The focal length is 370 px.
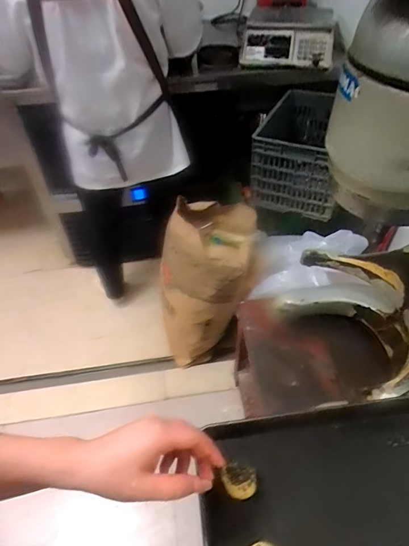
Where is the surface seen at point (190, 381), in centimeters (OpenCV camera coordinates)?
(-5.4, 42.0, 143.4)

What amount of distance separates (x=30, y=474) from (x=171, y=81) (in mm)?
1582

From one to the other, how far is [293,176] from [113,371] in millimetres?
982

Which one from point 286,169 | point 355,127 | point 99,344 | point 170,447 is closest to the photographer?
point 170,447

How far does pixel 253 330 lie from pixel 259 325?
2.3 centimetres

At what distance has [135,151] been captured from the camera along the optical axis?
1.151 meters

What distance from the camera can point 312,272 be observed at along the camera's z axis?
1.123 meters

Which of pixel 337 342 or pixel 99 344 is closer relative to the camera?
pixel 337 342

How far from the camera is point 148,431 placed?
355 mm

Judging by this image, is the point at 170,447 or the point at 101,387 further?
the point at 101,387

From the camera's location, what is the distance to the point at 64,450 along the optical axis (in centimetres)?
34.1

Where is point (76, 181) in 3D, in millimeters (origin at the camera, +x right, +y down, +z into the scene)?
(-417, -299, 1203)

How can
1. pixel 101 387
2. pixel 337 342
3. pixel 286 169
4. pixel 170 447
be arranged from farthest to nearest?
1. pixel 101 387
2. pixel 286 169
3. pixel 337 342
4. pixel 170 447

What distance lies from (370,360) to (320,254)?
313 mm

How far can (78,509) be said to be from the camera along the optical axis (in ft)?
3.384

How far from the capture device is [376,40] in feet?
1.366

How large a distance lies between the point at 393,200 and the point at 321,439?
339mm

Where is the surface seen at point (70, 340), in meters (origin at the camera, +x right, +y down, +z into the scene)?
(-0.604, 0.303, 1.661)

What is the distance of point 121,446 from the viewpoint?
0.346 meters

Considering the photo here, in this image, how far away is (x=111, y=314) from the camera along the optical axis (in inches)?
66.47

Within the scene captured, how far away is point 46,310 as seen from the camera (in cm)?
170.3

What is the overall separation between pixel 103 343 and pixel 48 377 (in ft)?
0.960

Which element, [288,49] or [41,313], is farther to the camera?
[41,313]
